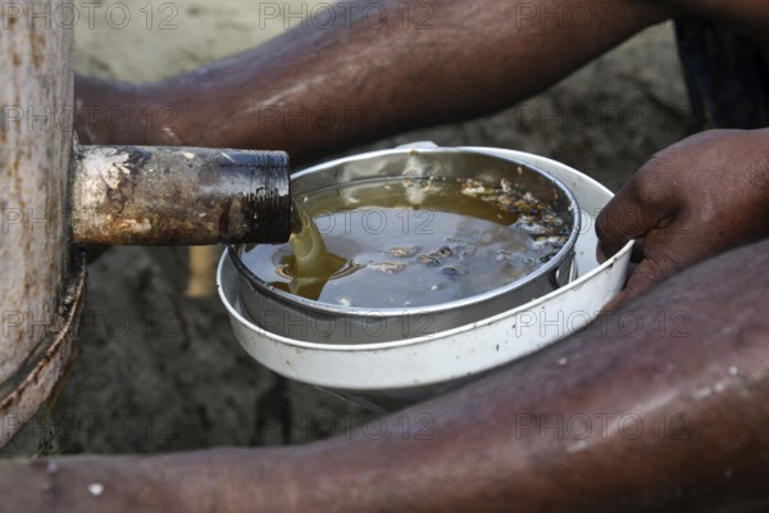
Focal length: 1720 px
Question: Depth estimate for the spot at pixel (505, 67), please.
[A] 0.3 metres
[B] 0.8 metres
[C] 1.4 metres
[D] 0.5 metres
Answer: [C] 1.4 metres

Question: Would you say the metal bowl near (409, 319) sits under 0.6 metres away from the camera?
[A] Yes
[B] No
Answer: [B] No

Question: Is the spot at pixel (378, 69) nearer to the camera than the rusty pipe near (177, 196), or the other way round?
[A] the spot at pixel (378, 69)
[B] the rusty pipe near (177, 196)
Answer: [B] the rusty pipe near (177, 196)

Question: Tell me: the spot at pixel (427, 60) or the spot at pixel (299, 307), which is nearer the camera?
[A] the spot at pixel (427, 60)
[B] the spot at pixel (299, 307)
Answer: [B] the spot at pixel (299, 307)

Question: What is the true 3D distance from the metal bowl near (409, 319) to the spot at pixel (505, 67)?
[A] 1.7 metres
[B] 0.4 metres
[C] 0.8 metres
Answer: [B] 0.4 metres

